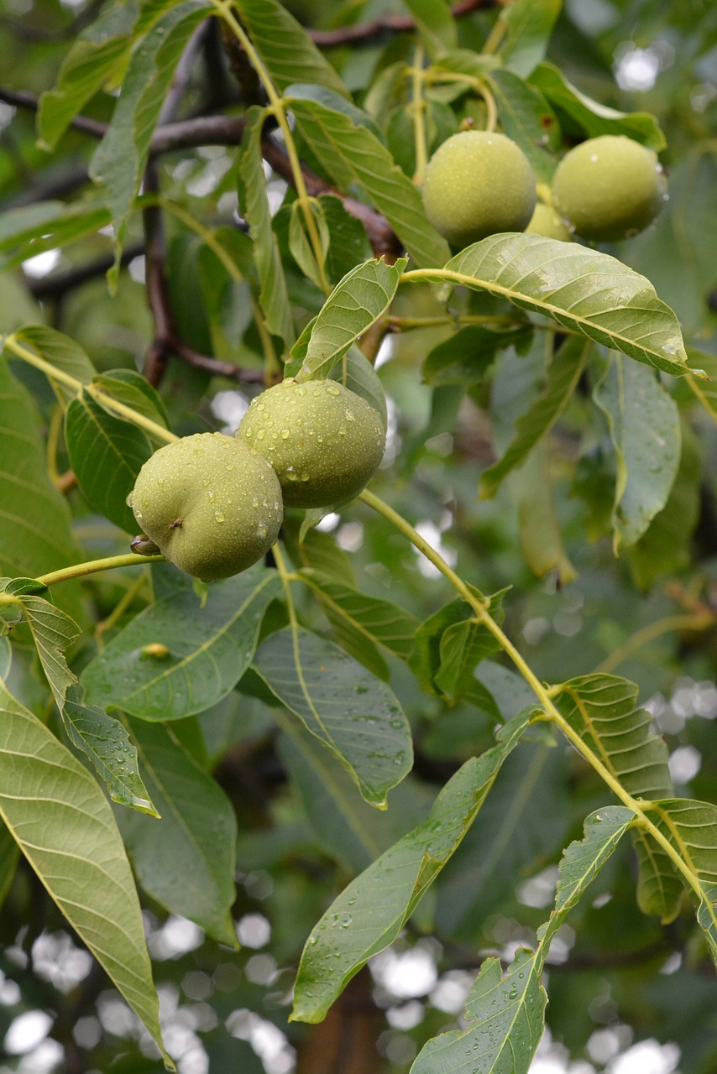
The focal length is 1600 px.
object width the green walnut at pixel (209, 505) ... 4.5 cm.
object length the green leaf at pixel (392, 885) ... 11.9 cm.
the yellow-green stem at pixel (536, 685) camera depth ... 53.8 cm.
